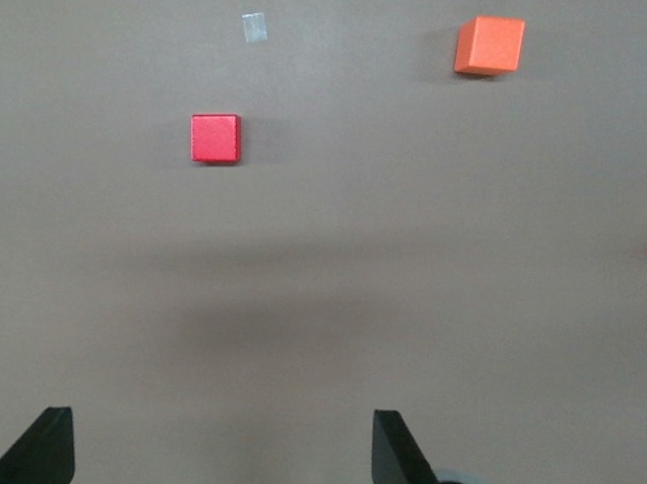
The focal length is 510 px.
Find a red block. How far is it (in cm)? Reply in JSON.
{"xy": [216, 132], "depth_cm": 53.3}
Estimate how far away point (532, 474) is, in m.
0.654
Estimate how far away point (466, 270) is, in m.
0.603
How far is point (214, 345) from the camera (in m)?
0.635
